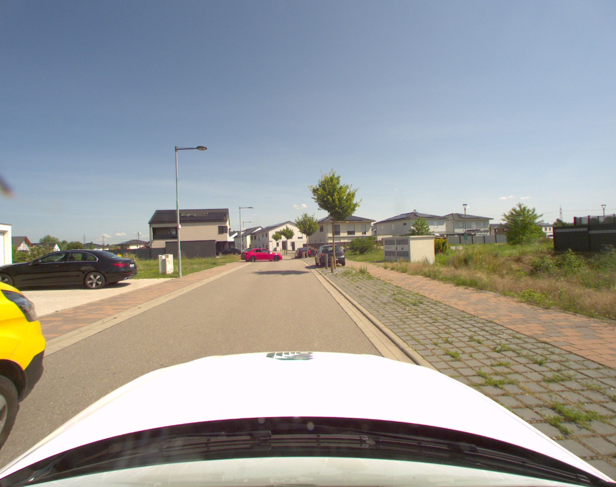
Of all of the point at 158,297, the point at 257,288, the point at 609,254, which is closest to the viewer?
the point at 158,297

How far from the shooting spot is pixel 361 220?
5748 centimetres

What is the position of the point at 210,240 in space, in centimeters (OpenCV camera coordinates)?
(-1715, -53, 4790)

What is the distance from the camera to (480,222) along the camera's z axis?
2713 inches

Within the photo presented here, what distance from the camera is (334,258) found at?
16097mm

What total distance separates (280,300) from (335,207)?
338 inches

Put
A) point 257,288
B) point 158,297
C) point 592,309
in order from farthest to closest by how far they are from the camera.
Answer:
point 257,288, point 158,297, point 592,309

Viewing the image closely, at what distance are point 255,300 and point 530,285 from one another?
23.2 ft

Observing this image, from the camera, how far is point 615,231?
19899 millimetres

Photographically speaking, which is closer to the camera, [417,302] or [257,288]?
[417,302]

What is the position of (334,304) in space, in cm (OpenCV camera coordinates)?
(62, 155, 735)

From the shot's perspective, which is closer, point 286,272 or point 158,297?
point 158,297

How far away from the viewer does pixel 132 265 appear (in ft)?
36.0

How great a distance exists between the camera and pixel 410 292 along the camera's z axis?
821 cm

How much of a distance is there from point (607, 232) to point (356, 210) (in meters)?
17.5

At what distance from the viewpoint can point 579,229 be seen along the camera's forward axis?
2163 centimetres

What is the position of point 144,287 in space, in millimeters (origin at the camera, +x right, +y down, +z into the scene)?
(-6246, 1646, 10256)

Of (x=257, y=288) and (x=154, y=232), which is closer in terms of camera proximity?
(x=257, y=288)

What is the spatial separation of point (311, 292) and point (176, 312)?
13.9ft

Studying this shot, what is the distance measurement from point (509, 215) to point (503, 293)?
29.8m

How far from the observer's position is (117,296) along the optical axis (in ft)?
27.8

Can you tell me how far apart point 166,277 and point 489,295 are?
12966 mm

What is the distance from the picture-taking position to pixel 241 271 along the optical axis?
671 inches
